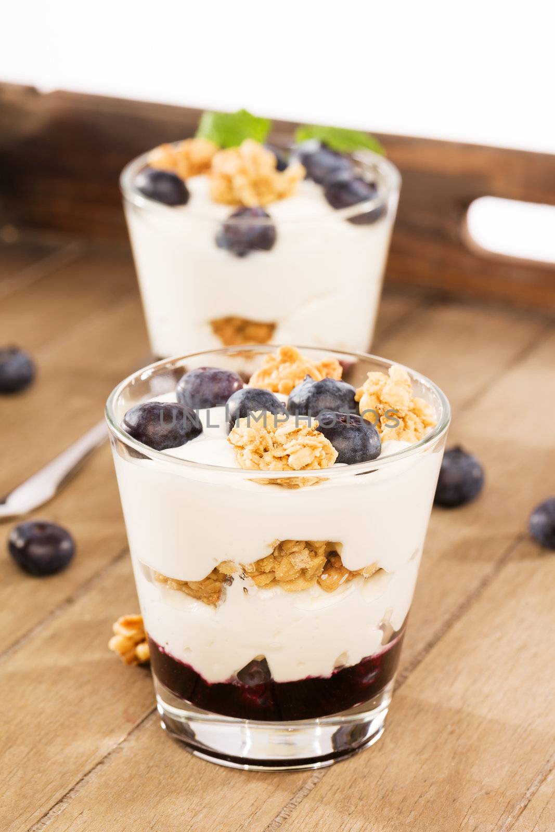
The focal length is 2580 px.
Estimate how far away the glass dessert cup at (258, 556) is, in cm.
55.1
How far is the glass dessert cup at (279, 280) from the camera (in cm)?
69.6
